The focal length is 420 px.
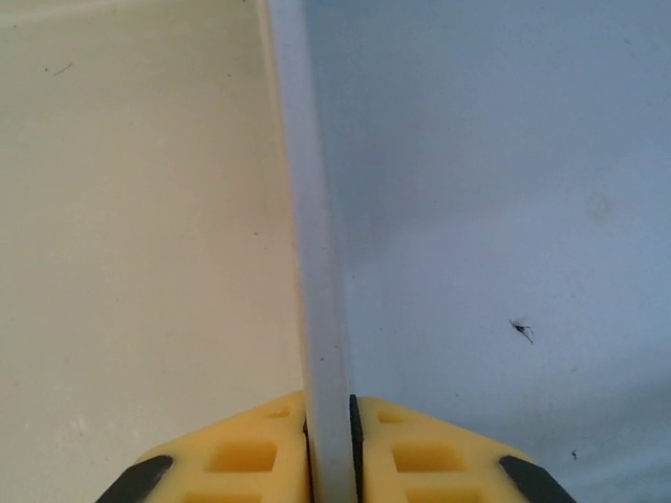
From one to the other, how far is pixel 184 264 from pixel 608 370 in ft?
0.533

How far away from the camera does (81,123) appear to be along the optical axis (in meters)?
0.158

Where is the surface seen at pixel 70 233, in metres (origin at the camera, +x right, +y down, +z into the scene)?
(-0.102, -0.008, 0.158)

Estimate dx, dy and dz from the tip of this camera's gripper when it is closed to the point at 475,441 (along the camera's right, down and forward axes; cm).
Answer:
(2.3, -0.4, -2.5)

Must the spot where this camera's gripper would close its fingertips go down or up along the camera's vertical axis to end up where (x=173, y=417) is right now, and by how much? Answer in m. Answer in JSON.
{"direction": "down", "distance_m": 0.026}

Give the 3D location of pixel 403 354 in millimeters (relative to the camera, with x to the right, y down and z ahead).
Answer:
(25, 37, 153)

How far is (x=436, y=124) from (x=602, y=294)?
0.290 feet

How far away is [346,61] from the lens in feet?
0.516

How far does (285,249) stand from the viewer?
0.155 m

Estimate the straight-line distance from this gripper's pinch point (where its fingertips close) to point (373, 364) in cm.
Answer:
6.2

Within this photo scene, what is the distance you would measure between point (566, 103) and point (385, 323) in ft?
0.353

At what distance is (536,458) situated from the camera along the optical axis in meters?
0.151

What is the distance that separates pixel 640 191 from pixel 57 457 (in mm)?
242

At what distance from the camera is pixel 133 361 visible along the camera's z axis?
0.157m

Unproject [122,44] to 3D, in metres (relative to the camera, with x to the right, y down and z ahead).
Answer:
(-0.082, -0.081, 0.157)

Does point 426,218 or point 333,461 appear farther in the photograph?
point 426,218

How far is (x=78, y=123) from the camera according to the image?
15.8 cm

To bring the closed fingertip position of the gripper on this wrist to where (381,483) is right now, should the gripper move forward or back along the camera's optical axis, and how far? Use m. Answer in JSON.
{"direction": "back", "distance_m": 0.035}

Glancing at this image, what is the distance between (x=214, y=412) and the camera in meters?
0.155

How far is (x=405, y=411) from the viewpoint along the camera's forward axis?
0.080 m

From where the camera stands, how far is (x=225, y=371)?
6.10 inches

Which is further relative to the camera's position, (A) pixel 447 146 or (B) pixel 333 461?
(A) pixel 447 146

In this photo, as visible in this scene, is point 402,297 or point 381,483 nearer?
point 381,483

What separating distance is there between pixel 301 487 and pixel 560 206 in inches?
5.44
